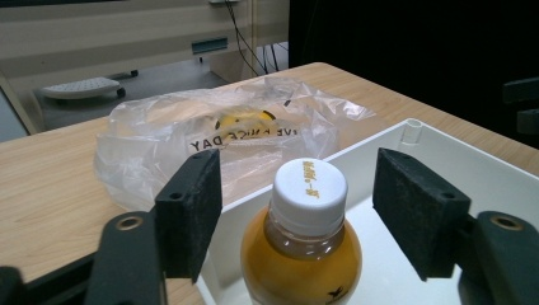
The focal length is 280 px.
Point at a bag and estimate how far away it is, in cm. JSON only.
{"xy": [272, 122], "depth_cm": 40.4}
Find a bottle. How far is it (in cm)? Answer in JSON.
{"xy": [300, 243], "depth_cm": 11.0}
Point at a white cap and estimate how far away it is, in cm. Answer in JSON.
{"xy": [309, 183], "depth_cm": 8.9}
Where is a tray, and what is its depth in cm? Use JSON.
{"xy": [500, 187], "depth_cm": 27.3}
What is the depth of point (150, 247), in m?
0.057
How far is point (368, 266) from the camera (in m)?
0.260
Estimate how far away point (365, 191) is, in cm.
32.4
